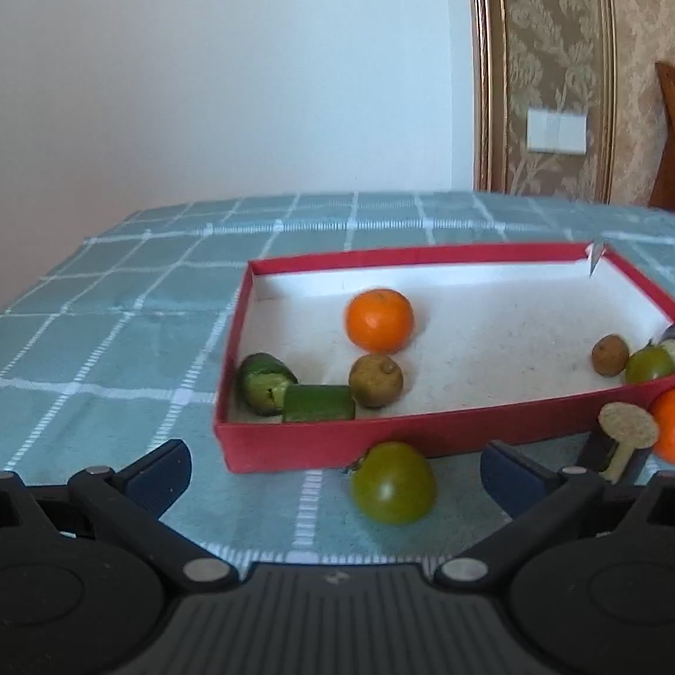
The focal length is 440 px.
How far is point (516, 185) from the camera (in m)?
0.851
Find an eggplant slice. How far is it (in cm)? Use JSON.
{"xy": [622, 441], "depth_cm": 16.0}
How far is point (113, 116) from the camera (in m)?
0.701
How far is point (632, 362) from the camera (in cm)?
22.1
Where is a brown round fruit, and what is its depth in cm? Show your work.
Location: (375, 380)
Opposite edges: (367, 355), (385, 407)
Size in the image = √((385 - 367)² + (407 - 355)²) = 55 px
Actual size ≈ 2.9 cm
Distance from the camera = focal length · actual size / size in the image = 440 · 2.9 / 55 = 23.2 cm
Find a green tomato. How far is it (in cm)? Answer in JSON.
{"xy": [650, 364], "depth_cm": 20.9}
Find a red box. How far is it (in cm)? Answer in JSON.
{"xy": [325, 444], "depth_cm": 18.9}
